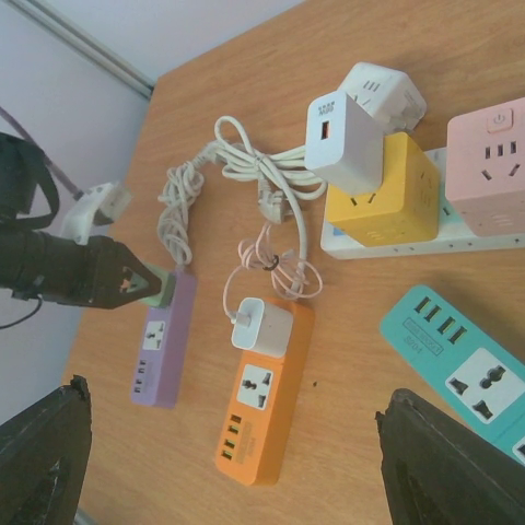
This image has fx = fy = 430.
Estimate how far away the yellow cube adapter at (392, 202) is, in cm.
29.9
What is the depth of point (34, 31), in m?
0.709
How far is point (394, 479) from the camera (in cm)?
8.7
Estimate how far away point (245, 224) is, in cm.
50.3
